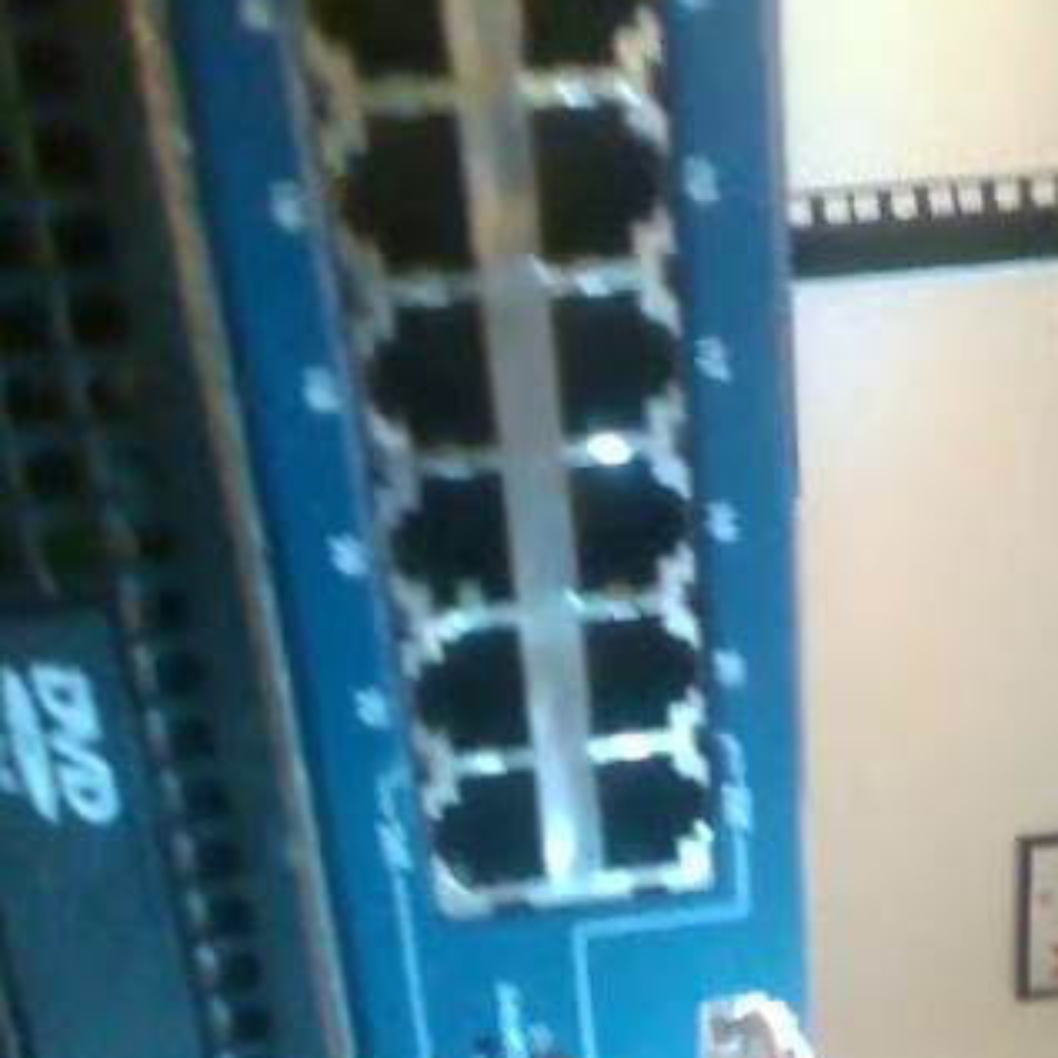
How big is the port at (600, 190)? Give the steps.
Physical size ≈ 1.1 cm
Edge pixels: (594, 108), (605, 258)
Size in pixels = √((605 − 594)² + (258 − 108)²) = 150 px
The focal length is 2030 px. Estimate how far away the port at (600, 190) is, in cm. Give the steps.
Distance = focal length × physical size / size in pixels = 2030 × 1.1 / 150 = 14.9 cm
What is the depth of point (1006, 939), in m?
3.338
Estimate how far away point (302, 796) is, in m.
0.171
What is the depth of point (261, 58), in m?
0.145
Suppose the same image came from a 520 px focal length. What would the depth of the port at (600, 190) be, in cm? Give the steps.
Distance = focal length × physical size / size in pixels = 520 × 1.1 / 150 = 3.8 cm
